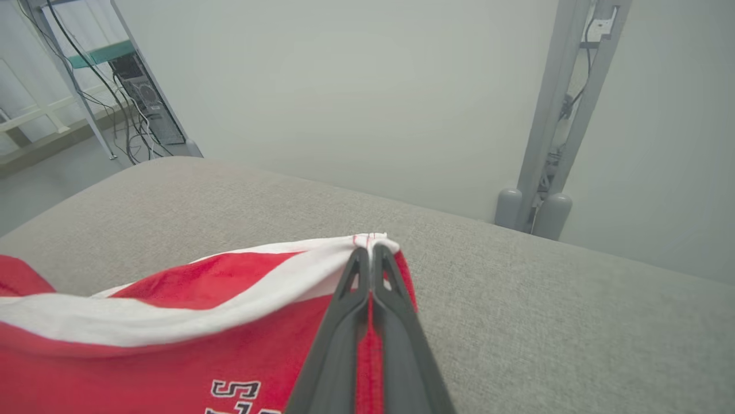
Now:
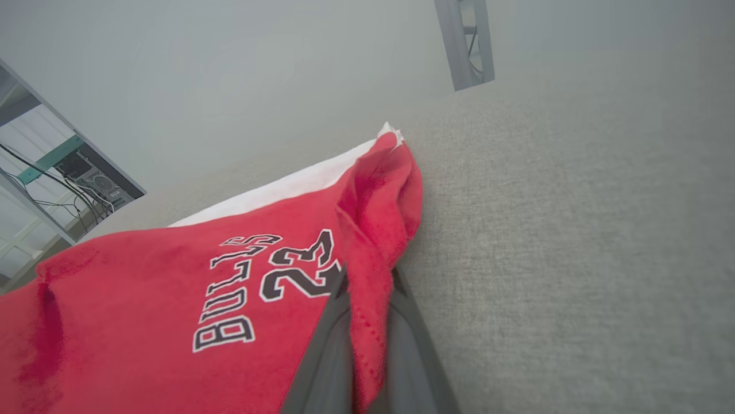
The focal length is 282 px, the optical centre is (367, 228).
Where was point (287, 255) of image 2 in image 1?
out of view
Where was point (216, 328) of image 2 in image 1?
out of view
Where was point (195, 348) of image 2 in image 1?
out of view
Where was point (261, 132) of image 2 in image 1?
[313, 130]
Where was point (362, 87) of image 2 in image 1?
[428, 138]
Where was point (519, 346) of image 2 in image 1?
out of view
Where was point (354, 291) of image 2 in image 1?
moved
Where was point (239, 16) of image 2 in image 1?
[337, 19]
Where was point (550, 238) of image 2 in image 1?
out of view
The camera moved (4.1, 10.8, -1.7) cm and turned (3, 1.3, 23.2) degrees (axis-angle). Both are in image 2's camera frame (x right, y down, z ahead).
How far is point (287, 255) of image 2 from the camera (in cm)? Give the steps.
Match in image 1: out of view, so can't triangulate
Depth by eye ≈ 12.7 cm
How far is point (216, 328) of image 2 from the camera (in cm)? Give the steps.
Match in image 1: out of view, so can't triangulate
Depth by eye ≈ 11.1 cm
